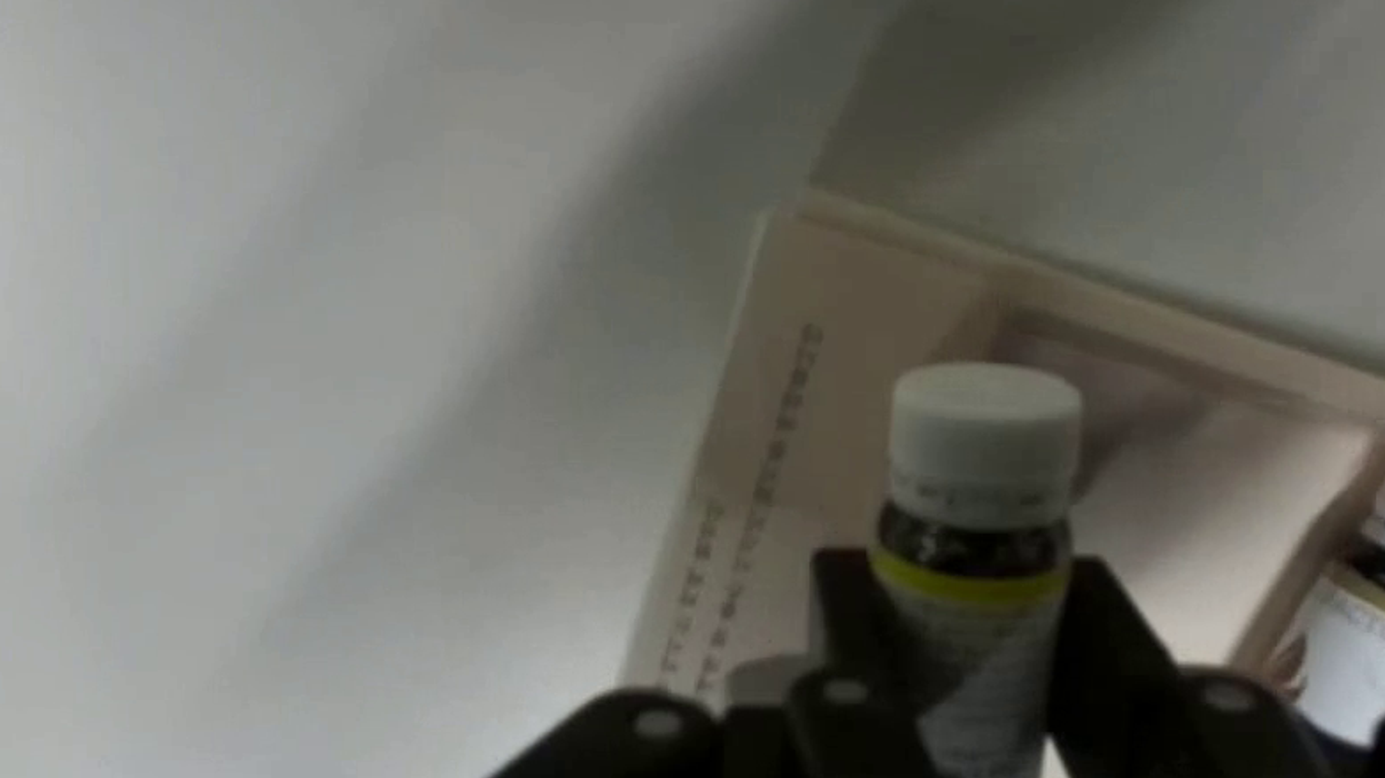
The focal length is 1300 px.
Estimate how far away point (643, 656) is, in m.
0.220
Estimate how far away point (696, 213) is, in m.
0.205
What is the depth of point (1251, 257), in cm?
20.3
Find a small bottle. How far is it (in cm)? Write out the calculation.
Pixel: (973, 532)
Edge pixels: (890, 600), (1056, 624)
Apparent span = sqrt((1056 - 890)^2 + (624 - 600)^2) = 168 px
Physical span: about 2.0 cm
Depth = focal length * physical span / apparent span = 1300 * 2.0 / 168 = 15.5 cm
